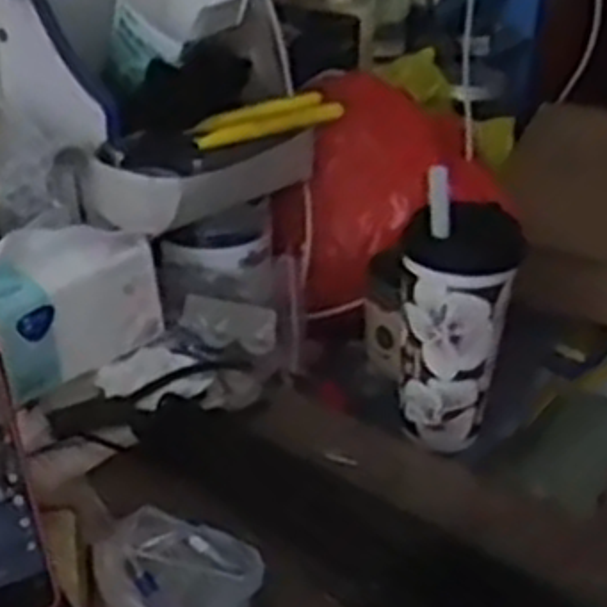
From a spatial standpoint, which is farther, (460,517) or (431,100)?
(431,100)

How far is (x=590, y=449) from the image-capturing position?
3.845 feet

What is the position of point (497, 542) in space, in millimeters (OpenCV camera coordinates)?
(120, 148, 731)

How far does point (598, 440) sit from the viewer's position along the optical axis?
1.173 m

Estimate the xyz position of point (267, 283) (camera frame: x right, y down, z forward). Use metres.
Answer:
(-0.029, -0.016, 0.962)

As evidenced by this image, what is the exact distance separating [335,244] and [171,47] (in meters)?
0.215

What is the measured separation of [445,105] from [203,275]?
39.8 cm

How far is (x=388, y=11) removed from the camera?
4.337 feet

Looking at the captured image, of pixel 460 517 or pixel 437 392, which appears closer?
pixel 460 517

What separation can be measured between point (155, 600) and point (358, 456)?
224 millimetres

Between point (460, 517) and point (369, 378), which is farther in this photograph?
point (369, 378)

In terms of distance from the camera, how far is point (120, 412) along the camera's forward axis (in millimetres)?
836

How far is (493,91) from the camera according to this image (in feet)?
4.127

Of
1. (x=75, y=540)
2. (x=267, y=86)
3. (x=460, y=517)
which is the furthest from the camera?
(x=267, y=86)

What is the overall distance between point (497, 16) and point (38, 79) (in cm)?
67.0

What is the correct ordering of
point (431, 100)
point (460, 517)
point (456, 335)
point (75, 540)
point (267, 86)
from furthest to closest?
point (431, 100) → point (267, 86) → point (456, 335) → point (460, 517) → point (75, 540)

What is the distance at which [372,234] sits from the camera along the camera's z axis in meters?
0.993

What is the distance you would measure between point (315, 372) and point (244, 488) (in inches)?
8.47

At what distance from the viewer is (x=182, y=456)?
80.5 centimetres

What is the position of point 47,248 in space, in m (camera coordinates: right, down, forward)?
(-0.175, -0.038, 0.802)

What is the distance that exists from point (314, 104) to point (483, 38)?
450mm

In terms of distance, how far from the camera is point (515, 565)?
71.3cm

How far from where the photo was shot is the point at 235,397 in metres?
0.894
